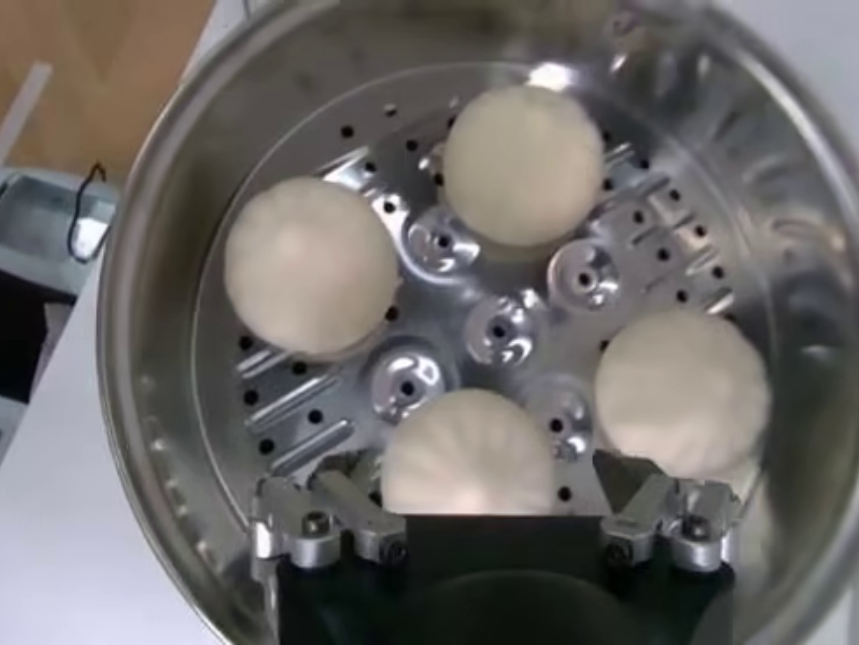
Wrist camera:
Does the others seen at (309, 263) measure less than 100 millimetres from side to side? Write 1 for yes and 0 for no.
1
